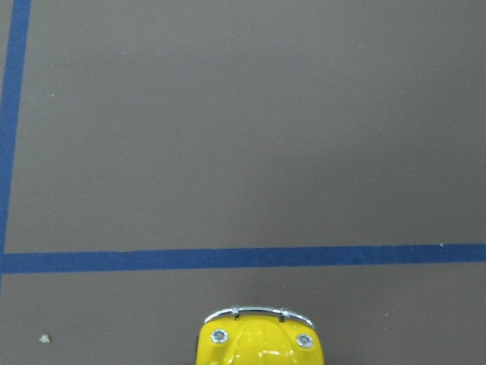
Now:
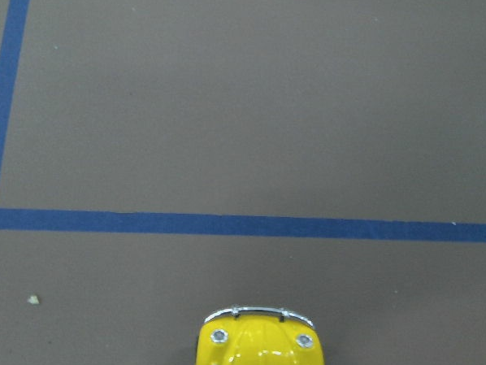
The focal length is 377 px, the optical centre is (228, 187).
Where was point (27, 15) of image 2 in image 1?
[24, 64]
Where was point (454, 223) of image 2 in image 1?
[441, 244]
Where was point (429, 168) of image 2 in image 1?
[415, 192]
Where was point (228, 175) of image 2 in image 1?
[222, 209]
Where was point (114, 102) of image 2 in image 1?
[111, 144]
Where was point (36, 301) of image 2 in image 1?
[47, 340]
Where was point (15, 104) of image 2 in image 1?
[18, 152]
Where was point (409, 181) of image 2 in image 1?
[396, 206]
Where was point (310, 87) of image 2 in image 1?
[297, 119]
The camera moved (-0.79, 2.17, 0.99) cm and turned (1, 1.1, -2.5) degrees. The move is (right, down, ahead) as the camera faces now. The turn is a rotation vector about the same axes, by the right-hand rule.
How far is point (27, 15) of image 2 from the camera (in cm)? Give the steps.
In image 1: (24, 64)
Lens distortion: small
Without the rotation = (24, 64) rotated by (-1, -1.1, 2.5) degrees = (21, 61)
Shift in y = 61 - 15 = 46 px
Pixels from centre = 61 - 187 = -126 px
Depth = (focal length * move down - pixels from centre * move ahead) / shift = (377 * 2.17 - (-126) * 0.99) / 46 = (818.09 - (-124.74)) / 46 = 942.83 / 46 = 20.5 cm
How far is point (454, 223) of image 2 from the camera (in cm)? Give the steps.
In image 1: (441, 244)
Lens distortion: small
Without the rotation = (441, 244) rotated by (-1, -1.1, 2.5) degrees = (429, 259)
Shift in y = 259 - 223 = 36 px
Pixels from centre = 259 - 187 = 72 px
Depth = (focal length * move down - pixels from centre * move ahead) / shift = (377 * 2.17 - 72 * 0.99) / 36 = (818.09 - 71.28) / 36 = 746.81 / 36 = 20.7 cm
